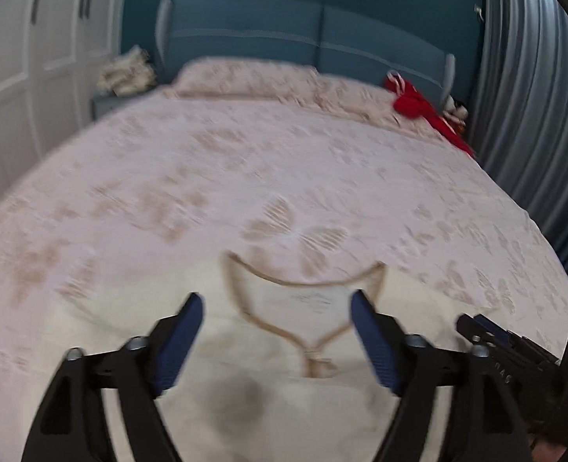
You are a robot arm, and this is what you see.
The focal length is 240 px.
Tell me how far into the scene the point at (152, 42) sits, measured from the camera. Use mm. Digits only.
Answer: 1059
Tell me how far into the scene the point at (182, 325) sits, measured from the camera. Use mm. Digits only.
Answer: 85
Tell me how far into the scene the point at (159, 135) sits, measured from the camera. Use mm. Digits only.
Answer: 522
Tell me how far into the scene the point at (135, 356) sits, measured from the camera. Use mm. Digits only.
Answer: 60
Tell me how far into the scene the point at (327, 301) sits, measured from the camera. Use mm. Digits only.
Answer: 255
